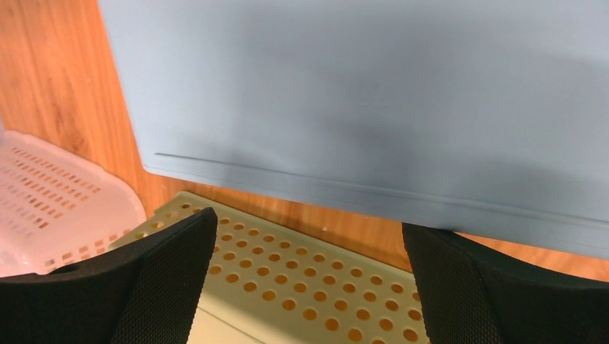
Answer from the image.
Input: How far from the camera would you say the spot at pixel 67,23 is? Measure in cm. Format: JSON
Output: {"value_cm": 28.0}
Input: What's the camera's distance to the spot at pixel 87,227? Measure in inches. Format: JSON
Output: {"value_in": 12.2}
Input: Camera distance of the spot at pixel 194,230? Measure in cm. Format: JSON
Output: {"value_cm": 11.9}
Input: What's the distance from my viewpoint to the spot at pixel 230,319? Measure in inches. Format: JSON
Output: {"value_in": 7.6}
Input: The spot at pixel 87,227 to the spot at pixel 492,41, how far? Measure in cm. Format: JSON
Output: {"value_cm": 36.8}
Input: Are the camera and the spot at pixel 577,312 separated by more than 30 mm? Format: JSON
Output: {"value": true}
